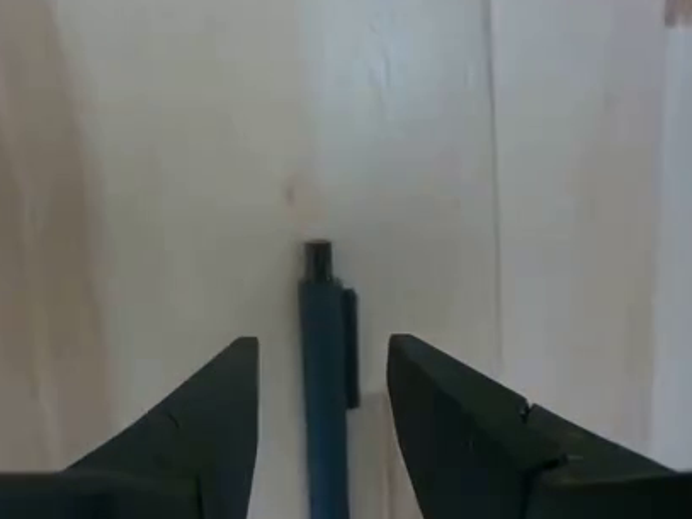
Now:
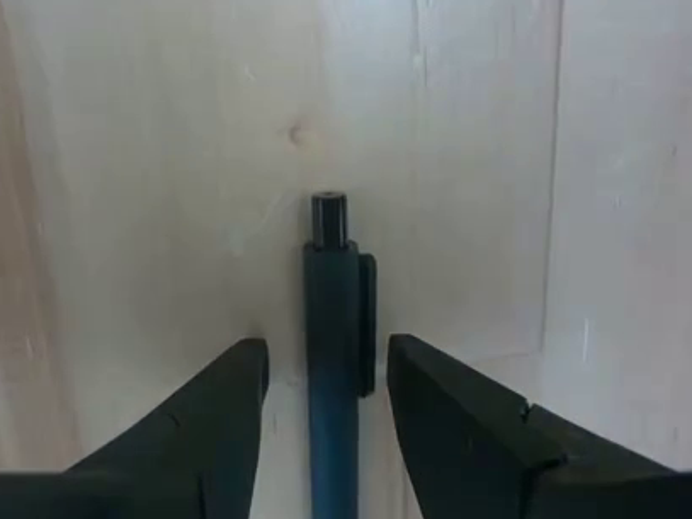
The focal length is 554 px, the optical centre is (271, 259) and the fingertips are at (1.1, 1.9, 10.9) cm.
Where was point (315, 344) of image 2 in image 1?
[309, 358]
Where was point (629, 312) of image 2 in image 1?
[567, 332]
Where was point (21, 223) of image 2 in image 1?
[78, 264]
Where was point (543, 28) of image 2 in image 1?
[478, 111]
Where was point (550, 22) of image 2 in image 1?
[484, 108]
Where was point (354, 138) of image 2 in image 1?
[336, 196]
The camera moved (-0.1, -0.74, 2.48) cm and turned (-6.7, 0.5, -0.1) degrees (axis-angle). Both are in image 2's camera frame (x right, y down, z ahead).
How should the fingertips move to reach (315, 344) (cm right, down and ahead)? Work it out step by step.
Match in image 1: (309, 358)
Lens distortion: small
Without the rotation = (309, 358) rotated by (6.7, -0.5, 0.1) degrees = (304, 292)
Disparity in y = 292 - 344 = -52 px
Pixels from centre = 292 - 259 = 33 px
Depth = (focal length · move down - pixels from centre · move ahead) / disparity = (554 · (-0.74) - 33 · 2.48) / (-52) = (-409.96 - 81.84) / (-52) = -491.8 / (-52) = 9.5 cm
Right of the camera = (x - centre x) · depth / focal length = (315 - 271) · 9.5 / 554 = 0.8 cm
Down from the camera = (y - centre y) · depth / focal length = (344 - 259) · 9.5 / 554 = 1.5 cm
From the fingertips = (right, down, depth) - fingertips = (0.8, 1.5, 9.5) - (1.1, 1.9, 10.9) = (-0.3, -0.4, -1.4) cm
Is that point where the fingertips would close? yes
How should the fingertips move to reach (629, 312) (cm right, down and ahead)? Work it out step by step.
Match in image 1: (567, 332)
Lens distortion: small
Without the rotation = (567, 332) rotated by (6.7, -0.5, 0.1) degrees = (558, 267)
Disparity in x = 558 - 629 = -71 px
Pixels from centre = 558 - 271 = 287 px
Depth = (focal length · move right - pixels from centre · move ahead) / disparity = (554 · (-0.1) - 287 · 2.48) / (-71) = (-55.4 - 711.76) / (-71) = -767.16 / (-71) = 10.8 cm
Right of the camera = (x - centre x) · depth / focal length = (629 - 271) · 10.8 / 554 = 7.0 cm
Down from the camera = (y - centre y) · depth / focal length = (312 - 259) · 10.8 / 554 = 1.0 cm
From the fingertips = (right, down, depth) - fingertips = (7.0, 1.0, 10.8) - (1.1, 1.9, 10.9) = (5.9, -0.9, -0.1) cm
Is that point where the fingertips would close? no
